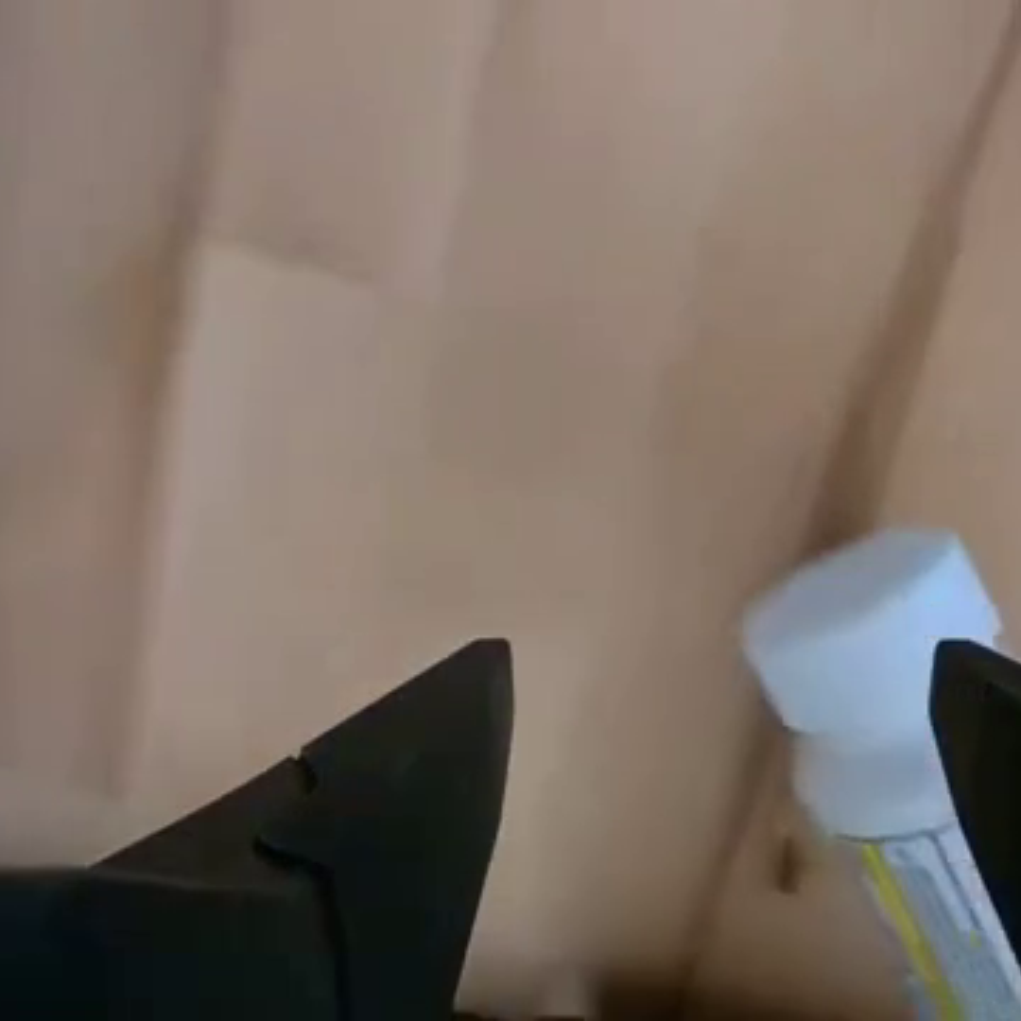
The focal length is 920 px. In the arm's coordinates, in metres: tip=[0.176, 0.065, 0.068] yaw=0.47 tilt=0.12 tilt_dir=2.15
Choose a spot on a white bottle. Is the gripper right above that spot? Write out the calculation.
White bottle: pixel (843, 633)
Where the gripper would land: (702, 509)
Gap right in the picture ≈ 0.023 m
Gap up in the picture ≈ -0.014 m
Picture right, in the arm's axes = (cos(yaw), sin(yaw)) = (cos(0.47), sin(0.47)) = (0.892, 0.453)
Picture up, in the arm's axes = (-sin(yaw), cos(yaw)) = (-0.453, 0.892)
Move = gap right × picture right + gap up × picture up = 0.023 × (0.892, 0.453) + (-0.014) × (-0.453, 0.892) = (0.027, -0.002) m
Target = tip + move = (0.176, 0.065) + (0.027, -0.002) = (0.203, 0.063) m
Distance to move = √(0.027² + (-0.002)²) = 0.027 m
Lined up (within 0.02 m)? 0.027 ≥ 0.02, so no
